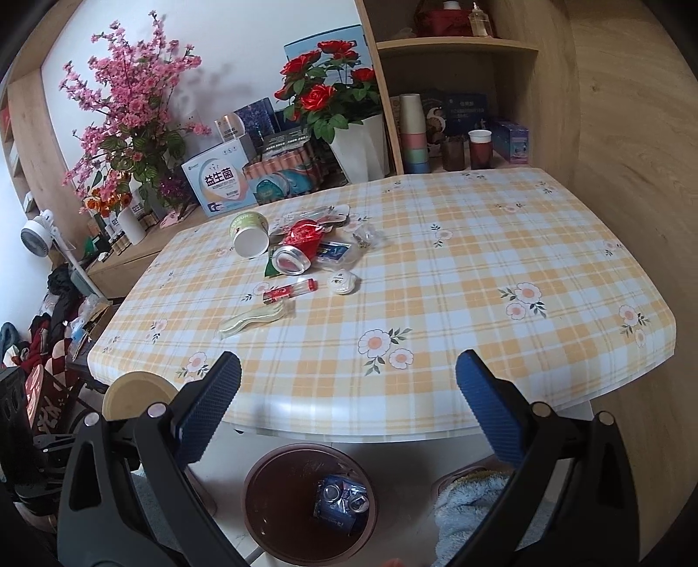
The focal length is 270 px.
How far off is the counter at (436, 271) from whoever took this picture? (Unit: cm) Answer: Depth: 37.4 cm.
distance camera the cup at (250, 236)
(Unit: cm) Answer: 48.7 cm from the camera.
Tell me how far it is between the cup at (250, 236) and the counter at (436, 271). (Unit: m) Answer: I get 0.343 m.
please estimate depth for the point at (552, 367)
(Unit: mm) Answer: Around 220 mm.
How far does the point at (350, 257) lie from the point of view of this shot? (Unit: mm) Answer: 420 mm or so.
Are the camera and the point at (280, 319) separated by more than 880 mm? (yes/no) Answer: No.
